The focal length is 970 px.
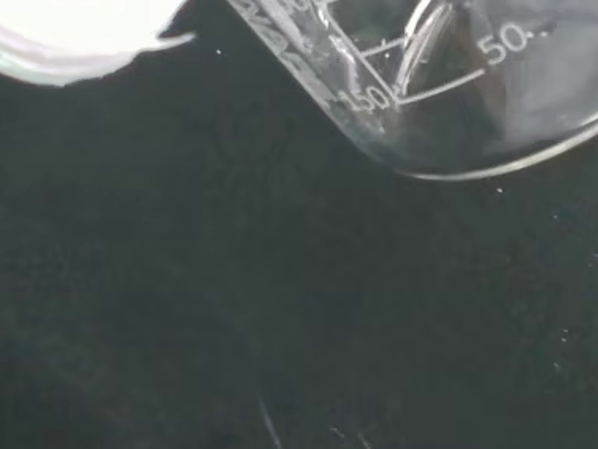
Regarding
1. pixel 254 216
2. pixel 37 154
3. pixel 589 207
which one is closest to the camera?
pixel 37 154

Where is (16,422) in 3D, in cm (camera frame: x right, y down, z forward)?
(-7.3, 5.1, 25.6)

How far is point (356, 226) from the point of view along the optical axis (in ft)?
1.091

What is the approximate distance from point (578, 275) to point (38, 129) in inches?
8.67

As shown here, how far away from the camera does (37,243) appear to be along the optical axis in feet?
0.886

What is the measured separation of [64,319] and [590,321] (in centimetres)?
21.3

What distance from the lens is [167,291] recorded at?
0.288 meters

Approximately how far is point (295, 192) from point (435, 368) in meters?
0.078

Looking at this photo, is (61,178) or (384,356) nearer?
(61,178)

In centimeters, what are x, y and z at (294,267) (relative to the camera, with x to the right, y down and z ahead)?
(-0.2, 1.4, 31.4)

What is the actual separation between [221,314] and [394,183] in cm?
8.8

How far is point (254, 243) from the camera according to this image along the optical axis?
308mm

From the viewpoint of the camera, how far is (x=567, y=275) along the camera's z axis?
0.384 metres

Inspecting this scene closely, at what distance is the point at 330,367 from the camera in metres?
0.312

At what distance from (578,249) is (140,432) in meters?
0.201

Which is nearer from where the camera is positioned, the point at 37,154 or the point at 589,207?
the point at 37,154

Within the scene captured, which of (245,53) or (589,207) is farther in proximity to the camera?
(589,207)

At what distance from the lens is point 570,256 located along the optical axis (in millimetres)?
387

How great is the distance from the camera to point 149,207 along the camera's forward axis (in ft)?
0.956

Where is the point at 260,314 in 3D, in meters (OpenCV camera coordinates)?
(-0.012, 0.028, 0.303)

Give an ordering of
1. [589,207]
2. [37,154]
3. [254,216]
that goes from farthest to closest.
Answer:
[589,207]
[254,216]
[37,154]

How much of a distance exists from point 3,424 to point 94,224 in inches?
2.36

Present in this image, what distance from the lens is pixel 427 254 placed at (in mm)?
347
